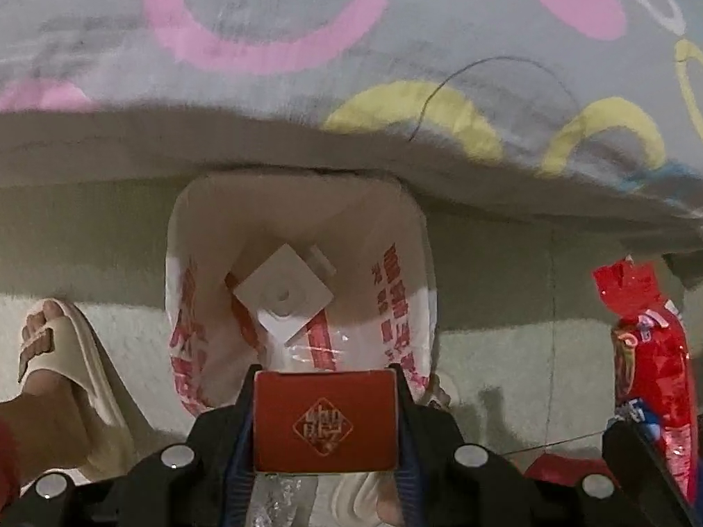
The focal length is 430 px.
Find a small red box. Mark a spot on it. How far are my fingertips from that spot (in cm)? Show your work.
Where the fingertips would meet: pixel (323, 380), depth ≈ 13.1 cm
Small red box: pixel (312, 421), depth ≈ 9.2 cm
Forward = object depth - fingertip depth = 9.2 - 13.1 = -3.9 cm
Right of the fingertips ≈ -0.2 cm
Down from the fingertips ≈ -0.1 cm
Total distance = √(forward² + right² + down²) = √((-3.9)² + (-0.2)² + (-0.1)²) = 3.9 cm
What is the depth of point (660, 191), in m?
0.219
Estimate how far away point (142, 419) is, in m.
0.517
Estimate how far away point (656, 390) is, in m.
0.089
